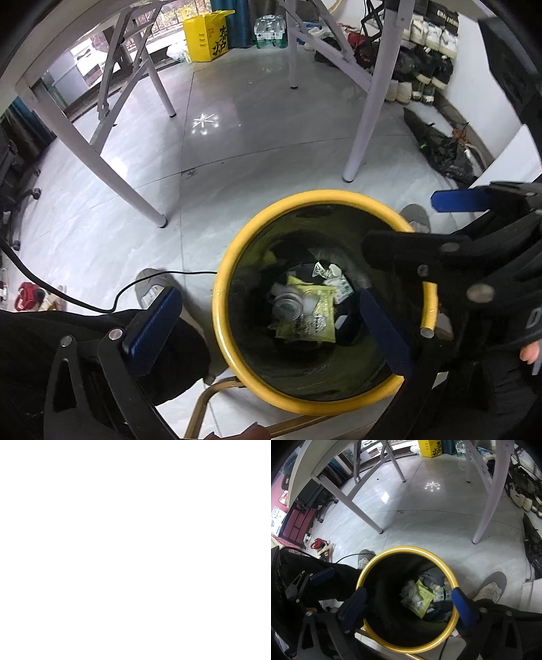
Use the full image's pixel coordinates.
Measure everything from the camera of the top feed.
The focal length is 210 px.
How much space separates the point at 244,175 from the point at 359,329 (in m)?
0.455

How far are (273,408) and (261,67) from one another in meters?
1.263

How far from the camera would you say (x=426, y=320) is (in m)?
0.158

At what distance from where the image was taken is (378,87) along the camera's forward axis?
0.244 metres

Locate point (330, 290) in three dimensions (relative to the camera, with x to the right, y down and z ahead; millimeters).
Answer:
(118, 114, 383)

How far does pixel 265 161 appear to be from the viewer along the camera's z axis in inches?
21.38

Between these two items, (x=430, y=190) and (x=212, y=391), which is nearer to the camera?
(x=212, y=391)

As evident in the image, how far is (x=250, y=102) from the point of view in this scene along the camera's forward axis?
0.661 metres

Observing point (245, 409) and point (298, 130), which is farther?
point (298, 130)

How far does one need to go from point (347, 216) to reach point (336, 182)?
0.286 meters

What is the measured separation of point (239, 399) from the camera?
1.091ft

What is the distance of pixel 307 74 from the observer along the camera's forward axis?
2.413 ft

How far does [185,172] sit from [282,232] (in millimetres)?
420

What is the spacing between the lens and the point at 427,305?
0.542 feet

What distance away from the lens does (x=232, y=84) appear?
73.2cm

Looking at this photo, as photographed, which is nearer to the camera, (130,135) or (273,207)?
(273,207)

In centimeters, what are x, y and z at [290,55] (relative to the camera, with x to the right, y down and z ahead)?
(7.1, -62.5, 54.6)

